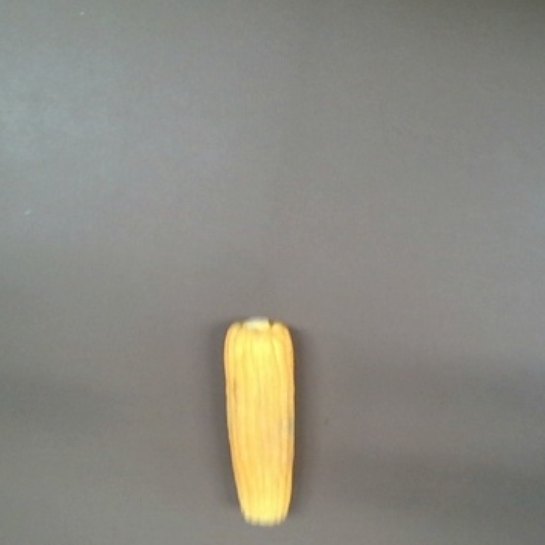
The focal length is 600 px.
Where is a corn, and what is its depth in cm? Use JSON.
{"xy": [257, 355], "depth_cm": 42.0}
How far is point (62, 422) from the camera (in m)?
0.477
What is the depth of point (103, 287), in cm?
45.5
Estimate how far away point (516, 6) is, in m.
0.411
